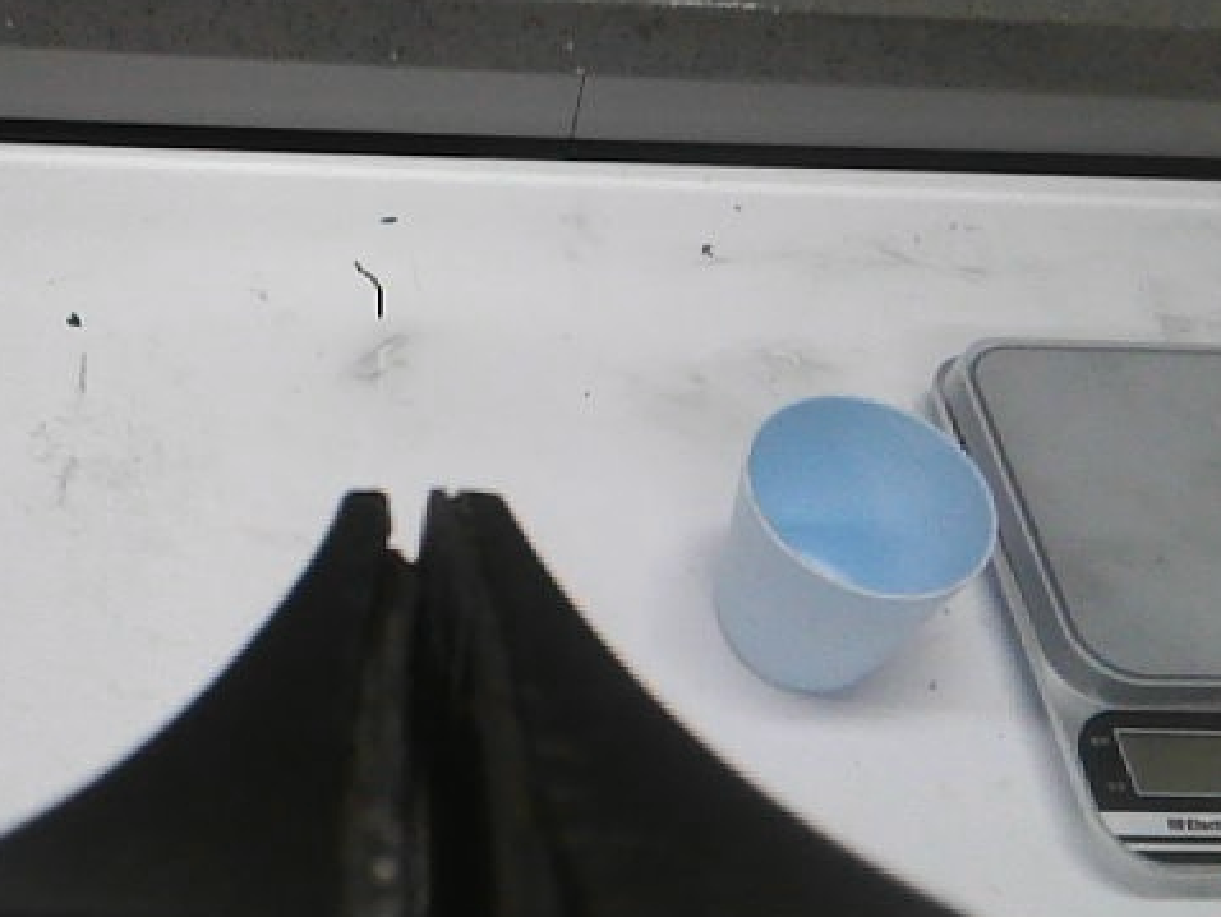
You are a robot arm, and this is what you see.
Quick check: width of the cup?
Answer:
3.9 inches.
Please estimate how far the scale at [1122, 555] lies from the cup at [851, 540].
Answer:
3.4 inches.
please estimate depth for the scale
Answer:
17.0 inches.
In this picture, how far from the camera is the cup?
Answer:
17.7 inches.
